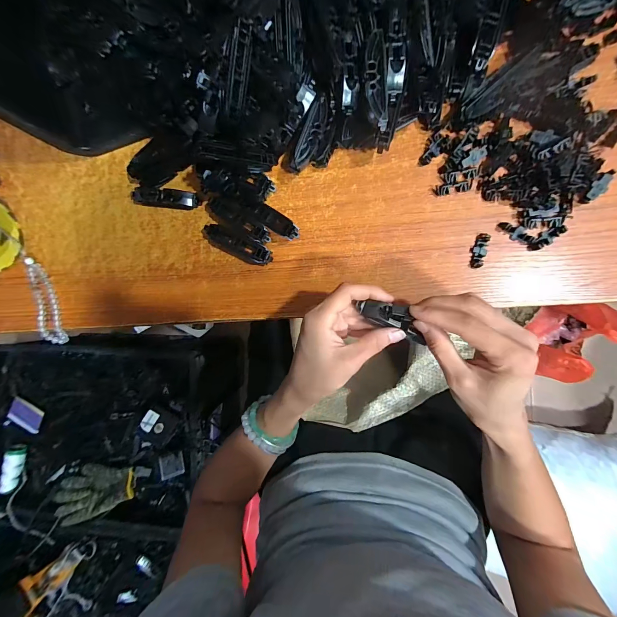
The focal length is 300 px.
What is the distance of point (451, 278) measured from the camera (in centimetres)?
31.1

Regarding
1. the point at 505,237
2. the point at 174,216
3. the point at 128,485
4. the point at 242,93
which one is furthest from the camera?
the point at 128,485

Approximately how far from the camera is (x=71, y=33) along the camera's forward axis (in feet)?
1.070

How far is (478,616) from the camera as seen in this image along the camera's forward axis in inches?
7.44

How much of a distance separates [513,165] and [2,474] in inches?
48.54

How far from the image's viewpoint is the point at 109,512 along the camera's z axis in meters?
0.714

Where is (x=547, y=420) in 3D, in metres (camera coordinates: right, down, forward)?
(0.699, 0.328, 0.876)

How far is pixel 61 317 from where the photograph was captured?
0.376m

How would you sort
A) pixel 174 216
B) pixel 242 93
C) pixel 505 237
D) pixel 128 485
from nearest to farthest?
1. pixel 242 93
2. pixel 505 237
3. pixel 174 216
4. pixel 128 485

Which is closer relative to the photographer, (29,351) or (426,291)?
(426,291)

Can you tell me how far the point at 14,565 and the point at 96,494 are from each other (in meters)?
0.252

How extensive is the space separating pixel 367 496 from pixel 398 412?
0.332 ft

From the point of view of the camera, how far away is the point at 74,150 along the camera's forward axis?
13.42 inches

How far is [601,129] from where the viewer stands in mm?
281

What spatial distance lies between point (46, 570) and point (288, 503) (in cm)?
78.9

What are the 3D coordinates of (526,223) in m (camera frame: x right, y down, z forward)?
(0.215, -0.084, 0.296)

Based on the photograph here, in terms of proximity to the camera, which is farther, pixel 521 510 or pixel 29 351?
pixel 29 351

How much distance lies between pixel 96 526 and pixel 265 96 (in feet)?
3.121

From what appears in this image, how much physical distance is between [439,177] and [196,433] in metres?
0.677

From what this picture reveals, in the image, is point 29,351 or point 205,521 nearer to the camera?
point 205,521

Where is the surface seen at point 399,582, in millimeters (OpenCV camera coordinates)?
(62, 188, 205)

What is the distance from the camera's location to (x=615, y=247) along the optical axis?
28.6 centimetres

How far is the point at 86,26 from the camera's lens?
0.325 meters
